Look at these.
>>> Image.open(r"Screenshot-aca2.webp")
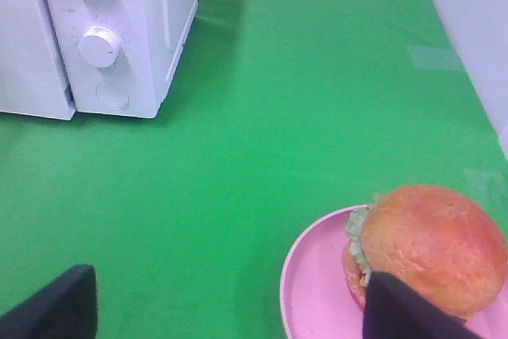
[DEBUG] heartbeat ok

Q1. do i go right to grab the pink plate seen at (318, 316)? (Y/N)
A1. Y

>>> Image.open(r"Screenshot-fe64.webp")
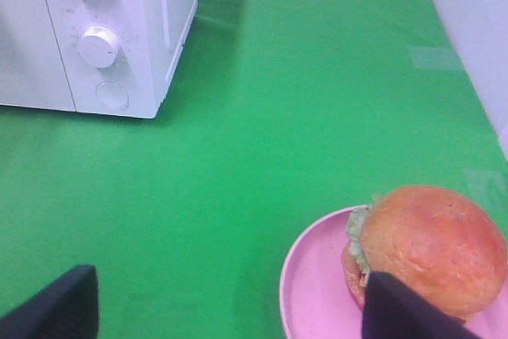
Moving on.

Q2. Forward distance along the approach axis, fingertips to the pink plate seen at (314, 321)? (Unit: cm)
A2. 19.9 cm

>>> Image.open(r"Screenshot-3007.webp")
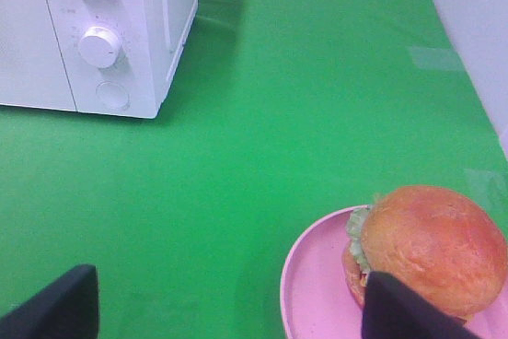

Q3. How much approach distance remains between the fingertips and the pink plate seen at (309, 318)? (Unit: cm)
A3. 20.1 cm

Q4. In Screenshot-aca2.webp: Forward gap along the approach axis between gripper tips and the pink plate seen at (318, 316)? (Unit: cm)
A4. 20.3 cm

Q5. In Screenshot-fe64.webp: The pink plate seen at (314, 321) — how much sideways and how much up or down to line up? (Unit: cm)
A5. 6.6 cm to the right, 16.3 cm down

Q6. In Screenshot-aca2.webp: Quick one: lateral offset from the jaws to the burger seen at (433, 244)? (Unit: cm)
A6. 13.3 cm to the right

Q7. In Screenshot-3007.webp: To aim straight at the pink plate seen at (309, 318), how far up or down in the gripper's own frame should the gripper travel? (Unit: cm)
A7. 16.1 cm down

